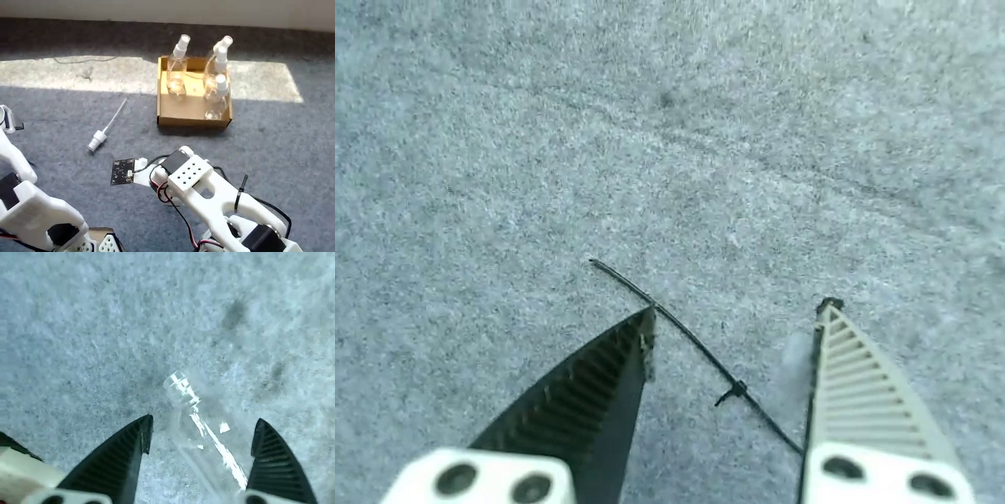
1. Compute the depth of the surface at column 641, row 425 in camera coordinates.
19.0 cm
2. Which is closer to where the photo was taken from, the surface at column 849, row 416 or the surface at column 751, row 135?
the surface at column 849, row 416
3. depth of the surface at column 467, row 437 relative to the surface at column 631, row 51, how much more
3.7 cm
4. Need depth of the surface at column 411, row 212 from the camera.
20.1 cm
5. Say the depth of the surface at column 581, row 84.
17.8 cm
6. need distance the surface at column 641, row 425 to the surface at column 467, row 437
8.1 cm
